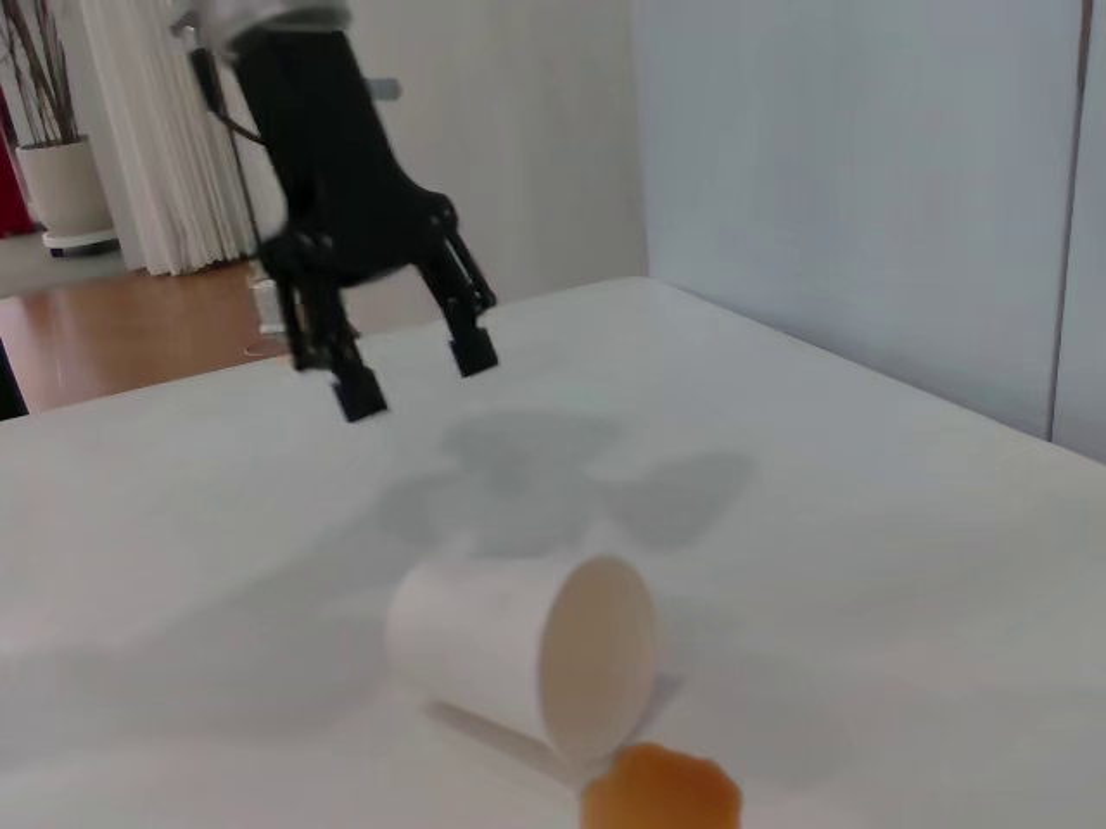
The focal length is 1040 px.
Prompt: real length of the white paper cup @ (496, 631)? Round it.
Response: Somewhere around 10 cm.

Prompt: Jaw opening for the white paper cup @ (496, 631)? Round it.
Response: Maybe 6 cm.

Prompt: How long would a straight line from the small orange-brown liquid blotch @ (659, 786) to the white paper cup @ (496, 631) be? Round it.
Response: ~8 cm

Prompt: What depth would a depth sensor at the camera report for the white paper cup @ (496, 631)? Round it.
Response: Its depth is about 36 cm.

